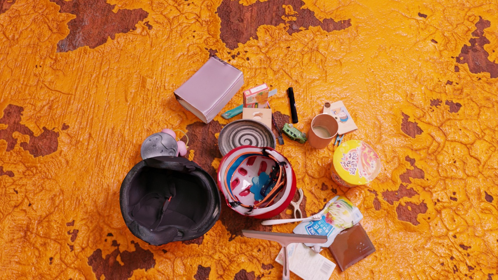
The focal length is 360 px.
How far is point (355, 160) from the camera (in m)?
1.034
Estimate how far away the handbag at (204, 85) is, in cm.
118.9
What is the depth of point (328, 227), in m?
1.034
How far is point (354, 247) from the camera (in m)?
1.031
